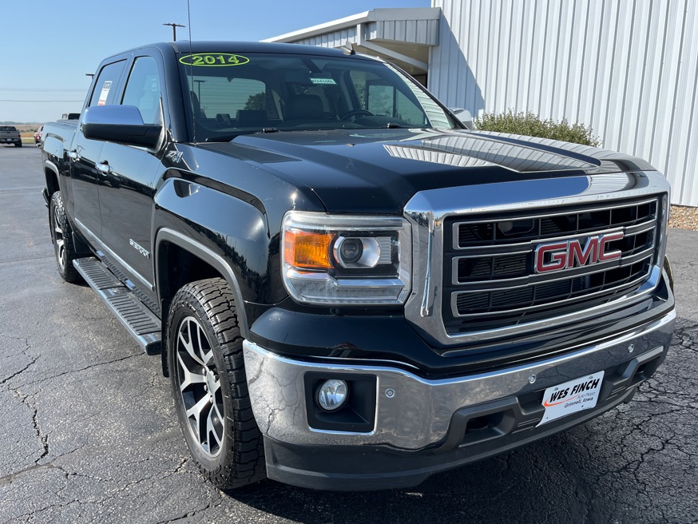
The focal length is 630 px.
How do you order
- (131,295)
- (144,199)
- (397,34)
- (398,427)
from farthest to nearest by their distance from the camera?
(397,34) > (131,295) > (144,199) > (398,427)

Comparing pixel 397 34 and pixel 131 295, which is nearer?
pixel 131 295

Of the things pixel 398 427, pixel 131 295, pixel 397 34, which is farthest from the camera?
pixel 397 34

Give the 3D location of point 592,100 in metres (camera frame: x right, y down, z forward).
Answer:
(4.49, -2.99, 11.60)

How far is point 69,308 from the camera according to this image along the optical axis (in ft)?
17.0

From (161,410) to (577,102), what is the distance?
10710 mm

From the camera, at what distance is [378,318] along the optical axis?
2023mm

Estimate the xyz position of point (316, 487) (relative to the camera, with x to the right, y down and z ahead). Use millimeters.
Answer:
(-110, 764, 2134)

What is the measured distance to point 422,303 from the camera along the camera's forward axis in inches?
79.2

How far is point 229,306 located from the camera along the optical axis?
239 centimetres

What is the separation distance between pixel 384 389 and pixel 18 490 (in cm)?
176

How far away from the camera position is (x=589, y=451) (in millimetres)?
3010

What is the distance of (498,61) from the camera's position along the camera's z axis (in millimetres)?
13370

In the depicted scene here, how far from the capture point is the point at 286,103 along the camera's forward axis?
3.46m

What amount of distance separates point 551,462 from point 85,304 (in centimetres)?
400

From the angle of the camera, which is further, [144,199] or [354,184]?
[144,199]

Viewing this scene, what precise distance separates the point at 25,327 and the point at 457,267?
391 centimetres

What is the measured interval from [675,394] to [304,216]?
270 centimetres

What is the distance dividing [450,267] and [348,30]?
14.0 meters

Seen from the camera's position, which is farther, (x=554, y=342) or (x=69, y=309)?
(x=69, y=309)

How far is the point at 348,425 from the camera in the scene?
2.01m

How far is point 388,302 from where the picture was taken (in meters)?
2.03

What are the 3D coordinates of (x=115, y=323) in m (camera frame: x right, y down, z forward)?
(-1.81, 0.47, 4.84)
